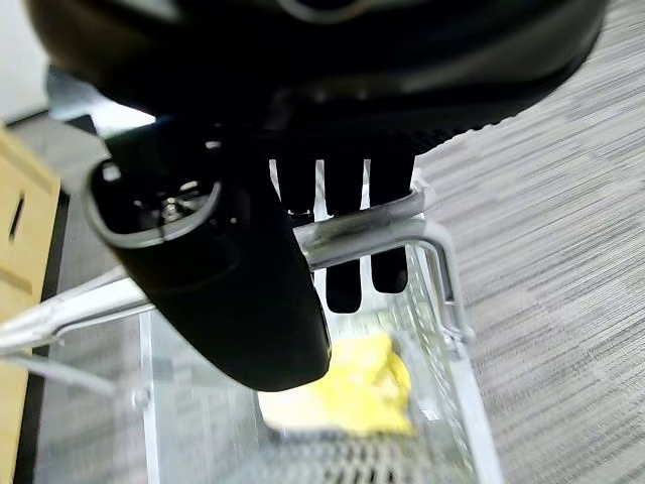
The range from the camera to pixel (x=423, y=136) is 6.3 cm.
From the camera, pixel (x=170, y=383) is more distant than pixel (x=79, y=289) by 12.6 cm.
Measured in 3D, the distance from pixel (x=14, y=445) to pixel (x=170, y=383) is 61.4 cm.
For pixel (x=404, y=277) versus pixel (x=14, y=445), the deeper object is pixel (x=14, y=445).
